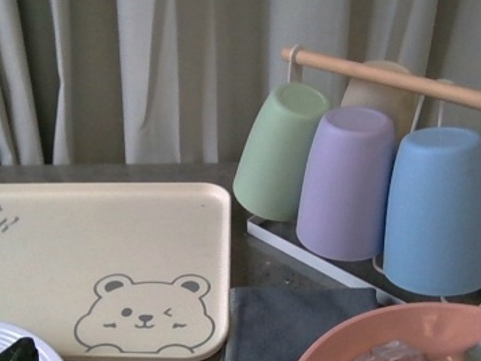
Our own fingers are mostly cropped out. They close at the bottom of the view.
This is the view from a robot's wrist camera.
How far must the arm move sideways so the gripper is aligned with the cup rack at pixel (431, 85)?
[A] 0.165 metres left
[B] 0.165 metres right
[B] 0.165 metres right
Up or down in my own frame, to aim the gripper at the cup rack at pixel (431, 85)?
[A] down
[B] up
[A] down
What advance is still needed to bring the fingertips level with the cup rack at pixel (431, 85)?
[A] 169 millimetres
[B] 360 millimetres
[B] 360 millimetres
